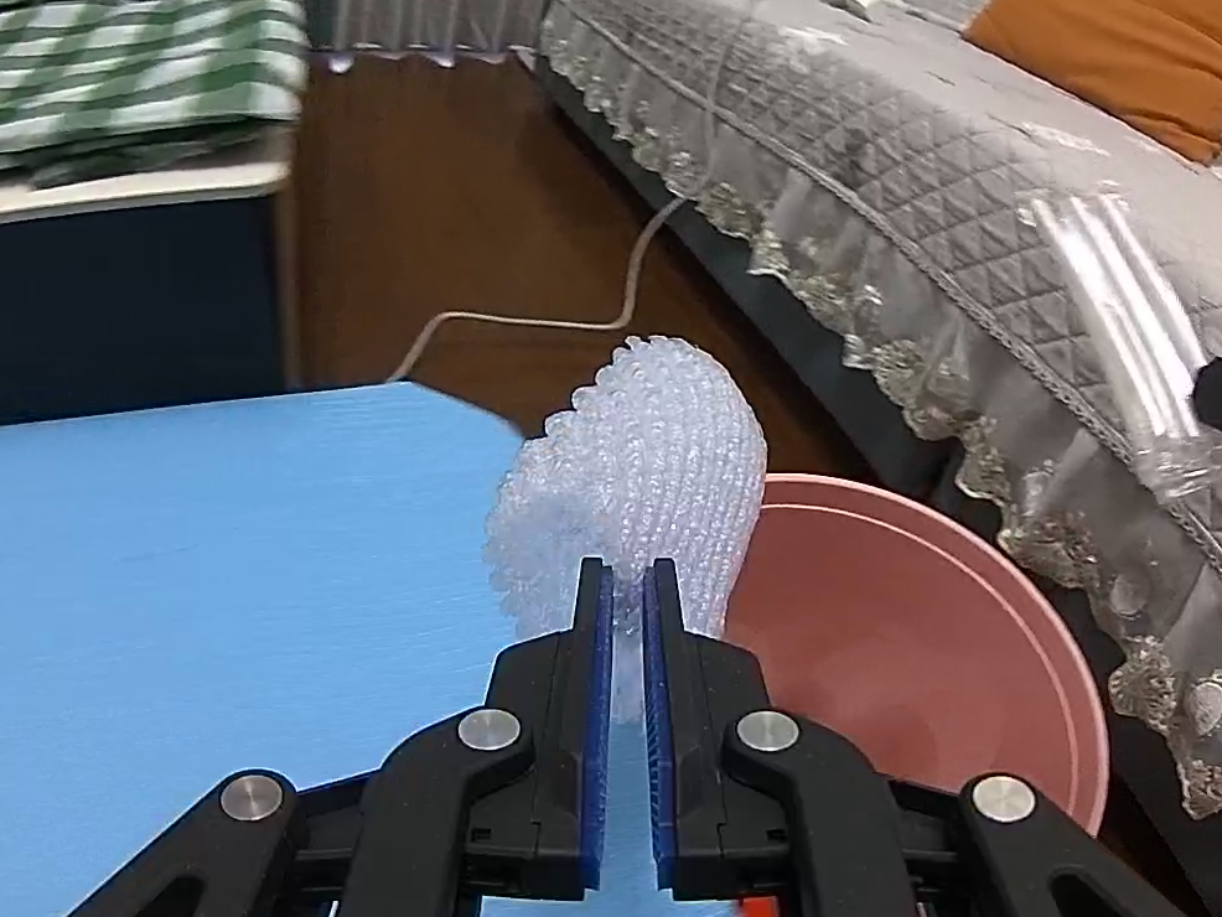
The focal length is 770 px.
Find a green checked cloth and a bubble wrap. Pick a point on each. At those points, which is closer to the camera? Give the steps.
Green checked cloth: pixel (55, 94), depth ≈ 25.4 cm
Bubble wrap: pixel (653, 469), depth ≈ 14.5 cm
Compare the depths: 14.5 < 25.4
Closer: bubble wrap
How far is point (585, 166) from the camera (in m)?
1.415
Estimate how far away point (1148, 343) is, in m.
0.179
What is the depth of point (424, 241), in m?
1.071
